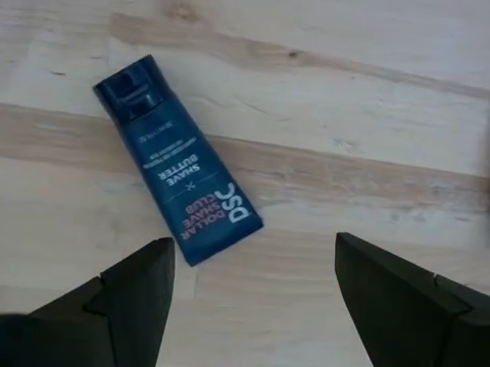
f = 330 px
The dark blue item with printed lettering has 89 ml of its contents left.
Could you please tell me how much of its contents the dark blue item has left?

89 ml

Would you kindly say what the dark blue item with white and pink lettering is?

A tube of shave butter

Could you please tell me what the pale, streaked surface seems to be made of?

Wood

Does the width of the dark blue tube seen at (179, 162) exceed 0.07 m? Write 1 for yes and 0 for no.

0

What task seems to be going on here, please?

Reaching to pick something up

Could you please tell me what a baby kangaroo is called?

A baby kangaroo is called a joey.

